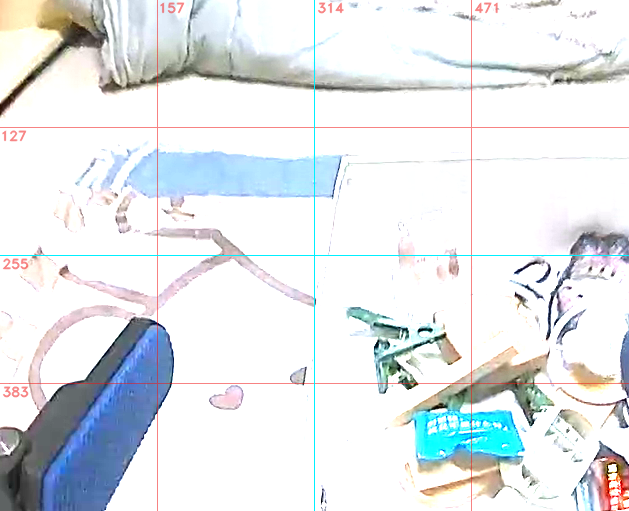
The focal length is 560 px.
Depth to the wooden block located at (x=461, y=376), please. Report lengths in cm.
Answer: The depth is 33.1 cm.
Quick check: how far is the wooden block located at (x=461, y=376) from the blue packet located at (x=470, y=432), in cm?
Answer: Estimated: 4.1 cm.
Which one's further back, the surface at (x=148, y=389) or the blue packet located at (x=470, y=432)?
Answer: That would be the blue packet located at (x=470, y=432).
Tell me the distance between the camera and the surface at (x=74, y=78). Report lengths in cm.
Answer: It's roughly 73.4 cm from the lens.
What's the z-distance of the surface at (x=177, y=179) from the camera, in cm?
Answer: Depth: 53.9 cm.
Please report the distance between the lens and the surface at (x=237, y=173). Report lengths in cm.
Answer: About 53.8 cm from the camera.
